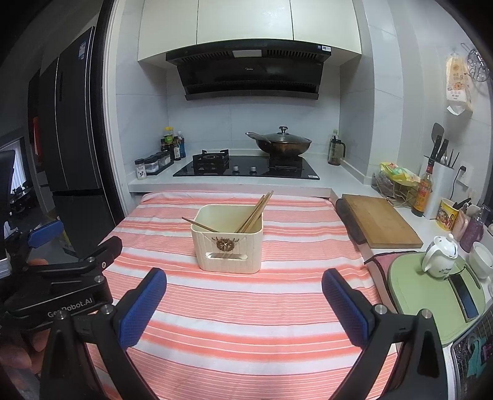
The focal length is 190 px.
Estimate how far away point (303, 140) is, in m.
0.948
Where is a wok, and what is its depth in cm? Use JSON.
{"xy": [281, 143], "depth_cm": 87.4}
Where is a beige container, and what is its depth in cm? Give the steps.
Location: (225, 250)
Opposite edges: (192, 237), (262, 239)
Size in pixels = √((262 − 192)² + (239 − 237)²) = 70 px
Actual size ≈ 15.4 cm
Depth = focal length × actual size / size in pixels = 190 × 15.4 / 70 = 41.8 cm
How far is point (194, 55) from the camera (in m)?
0.730
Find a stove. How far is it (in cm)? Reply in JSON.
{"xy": [206, 164], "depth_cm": 103.9}
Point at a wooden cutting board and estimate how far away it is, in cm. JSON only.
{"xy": [385, 230], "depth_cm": 44.9}
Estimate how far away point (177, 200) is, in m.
0.800
